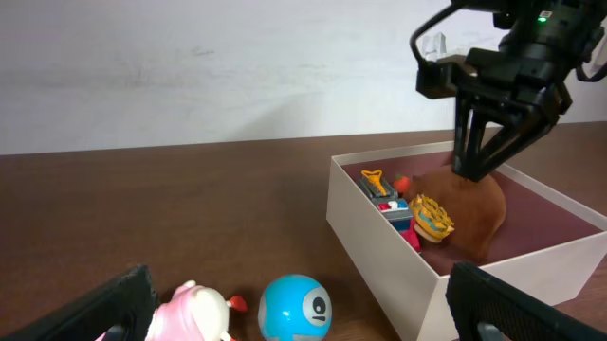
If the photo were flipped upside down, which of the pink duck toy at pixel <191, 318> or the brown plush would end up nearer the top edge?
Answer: The pink duck toy
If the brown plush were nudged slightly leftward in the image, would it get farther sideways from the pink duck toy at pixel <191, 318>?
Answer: No
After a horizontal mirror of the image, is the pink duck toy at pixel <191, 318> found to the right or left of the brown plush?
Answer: Right
